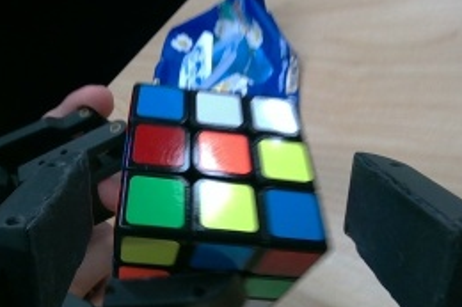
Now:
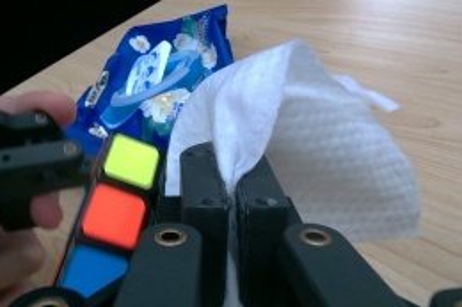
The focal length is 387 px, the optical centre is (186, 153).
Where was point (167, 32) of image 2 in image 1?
[206, 23]
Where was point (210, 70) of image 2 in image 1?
[258, 48]
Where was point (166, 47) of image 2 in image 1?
[207, 38]
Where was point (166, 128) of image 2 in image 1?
hidden
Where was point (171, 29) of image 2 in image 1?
[209, 19]
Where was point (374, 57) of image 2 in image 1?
out of view
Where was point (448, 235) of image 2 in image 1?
out of view
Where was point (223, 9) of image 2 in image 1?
out of view
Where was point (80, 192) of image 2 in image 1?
hidden
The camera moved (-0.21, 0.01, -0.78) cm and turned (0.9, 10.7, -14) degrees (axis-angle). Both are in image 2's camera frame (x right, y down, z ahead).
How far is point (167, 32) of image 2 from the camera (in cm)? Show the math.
In image 1: (206, 23)
Lens distortion: small
Without the rotation = (206, 23) rotated by (-0.9, -10.7, 14) degrees = (164, 30)
Shift in x = 164 − 167 = -3 px, too small to triangulate
Estimated depth ≈ 38.5 cm
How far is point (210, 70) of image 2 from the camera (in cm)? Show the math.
In image 1: (258, 48)
Lens distortion: small
Without the rotation = (258, 48) rotated by (-0.9, -10.7, 14) degrees = (207, 68)
Shift in x = 207 − 210 = -3 px, too small to triangulate
Estimated depth ≈ 34.9 cm
